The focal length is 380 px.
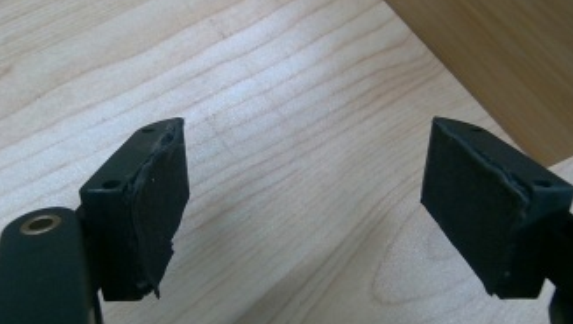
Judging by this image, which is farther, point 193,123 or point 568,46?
point 193,123

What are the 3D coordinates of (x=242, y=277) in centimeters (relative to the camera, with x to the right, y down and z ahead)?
(-1.3, 3.3, 11.0)

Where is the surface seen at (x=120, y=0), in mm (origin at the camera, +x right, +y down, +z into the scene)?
(-63, -61, 141)

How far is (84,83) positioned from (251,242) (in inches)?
3.11

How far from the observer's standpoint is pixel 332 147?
12.6 cm

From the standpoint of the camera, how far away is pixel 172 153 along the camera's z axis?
9.2 cm

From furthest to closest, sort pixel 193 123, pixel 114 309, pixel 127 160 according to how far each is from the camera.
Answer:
pixel 193 123 > pixel 114 309 > pixel 127 160

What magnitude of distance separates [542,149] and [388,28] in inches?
2.63

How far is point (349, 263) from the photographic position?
0.114m

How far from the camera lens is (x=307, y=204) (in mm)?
119

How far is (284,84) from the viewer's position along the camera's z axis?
133mm

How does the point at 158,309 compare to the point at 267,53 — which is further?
the point at 267,53

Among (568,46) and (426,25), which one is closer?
(568,46)

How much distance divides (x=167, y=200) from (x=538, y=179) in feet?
0.240

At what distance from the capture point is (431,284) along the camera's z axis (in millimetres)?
113

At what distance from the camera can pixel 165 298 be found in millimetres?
107

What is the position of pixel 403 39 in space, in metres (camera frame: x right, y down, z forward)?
(0.044, -0.046, 0.142)

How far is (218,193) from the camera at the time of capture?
4.66 inches

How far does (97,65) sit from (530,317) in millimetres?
159

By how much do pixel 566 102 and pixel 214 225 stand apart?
0.106 m

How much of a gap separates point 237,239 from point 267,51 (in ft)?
0.221

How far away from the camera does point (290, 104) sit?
0.427ft

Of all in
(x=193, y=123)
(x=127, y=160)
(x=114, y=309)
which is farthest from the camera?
(x=193, y=123)
